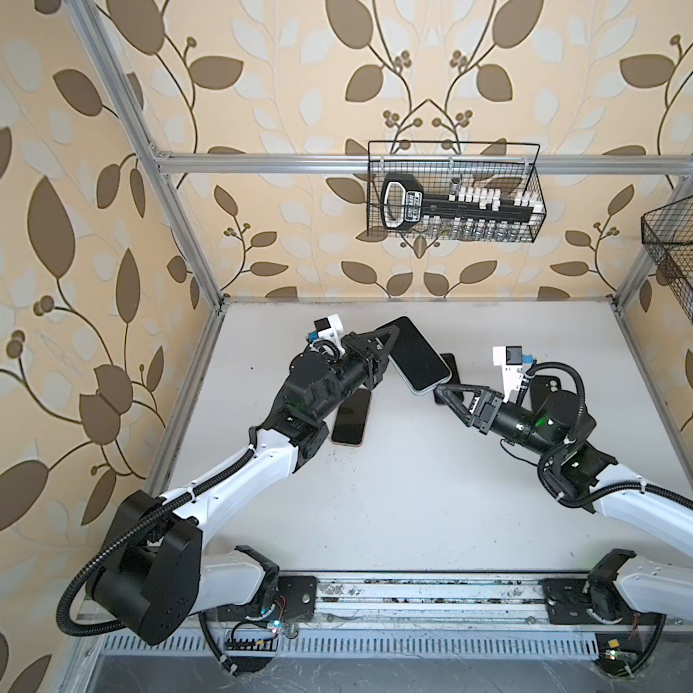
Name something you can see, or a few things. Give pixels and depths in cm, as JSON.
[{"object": "black tool in basket", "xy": [405, 205], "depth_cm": 85.2}]
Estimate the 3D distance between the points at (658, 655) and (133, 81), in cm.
139.6
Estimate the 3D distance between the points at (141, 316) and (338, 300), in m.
0.502
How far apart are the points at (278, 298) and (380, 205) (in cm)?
53.7
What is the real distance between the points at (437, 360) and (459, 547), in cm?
38.0
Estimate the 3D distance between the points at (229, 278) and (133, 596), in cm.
93.2
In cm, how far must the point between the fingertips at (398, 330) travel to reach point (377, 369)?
8.9
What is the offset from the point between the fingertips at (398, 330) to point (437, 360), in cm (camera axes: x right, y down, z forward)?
6.5, 5.2, -3.5
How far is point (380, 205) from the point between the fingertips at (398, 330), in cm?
27.8
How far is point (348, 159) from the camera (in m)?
0.932
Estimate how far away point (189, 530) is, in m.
0.426
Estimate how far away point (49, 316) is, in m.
0.683
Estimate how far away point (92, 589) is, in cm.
43.1
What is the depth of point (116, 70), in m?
0.798
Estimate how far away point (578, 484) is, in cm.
58.4
